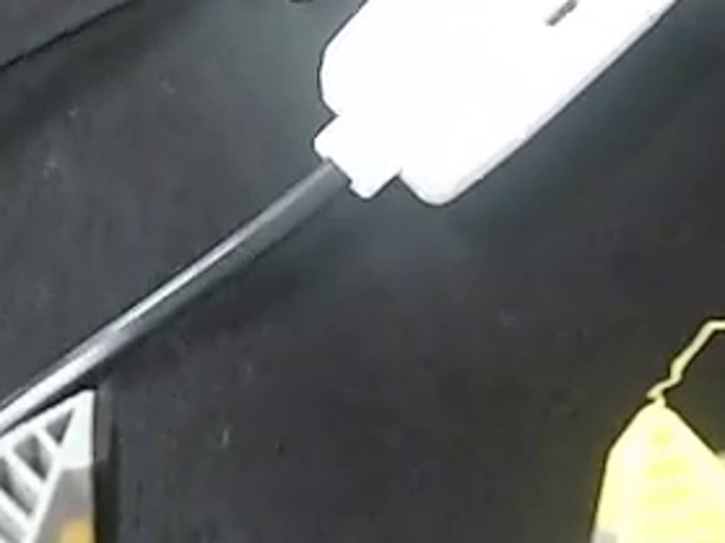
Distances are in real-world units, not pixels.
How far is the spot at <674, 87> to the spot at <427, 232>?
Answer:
46 millimeters
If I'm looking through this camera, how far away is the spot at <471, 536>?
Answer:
180 millimeters
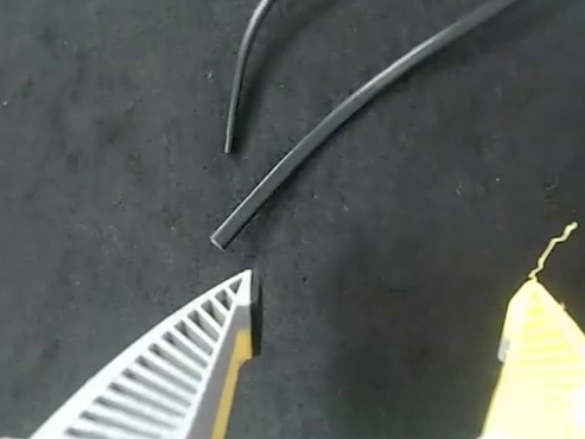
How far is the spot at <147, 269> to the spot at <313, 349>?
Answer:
59 millimeters
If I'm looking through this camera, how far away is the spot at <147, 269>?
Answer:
172 millimeters
